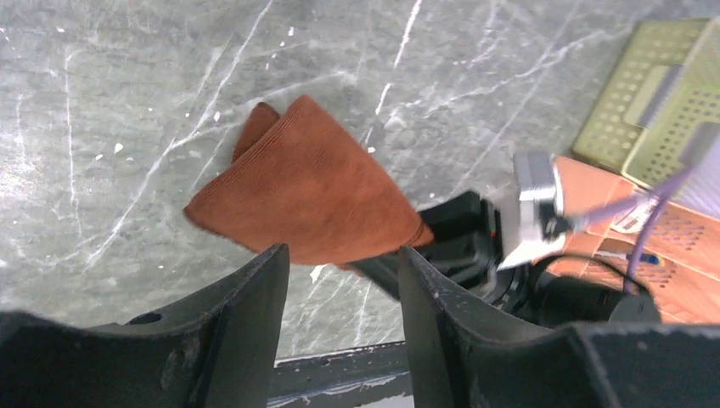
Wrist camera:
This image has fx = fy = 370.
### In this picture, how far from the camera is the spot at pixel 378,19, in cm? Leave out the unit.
29.8

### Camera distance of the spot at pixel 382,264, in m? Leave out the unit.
0.293

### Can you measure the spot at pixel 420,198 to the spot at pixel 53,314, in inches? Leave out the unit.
13.6

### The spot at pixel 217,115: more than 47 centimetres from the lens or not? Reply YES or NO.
NO.

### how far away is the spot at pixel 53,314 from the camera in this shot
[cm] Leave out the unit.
26.7

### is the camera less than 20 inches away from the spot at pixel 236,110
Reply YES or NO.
YES.

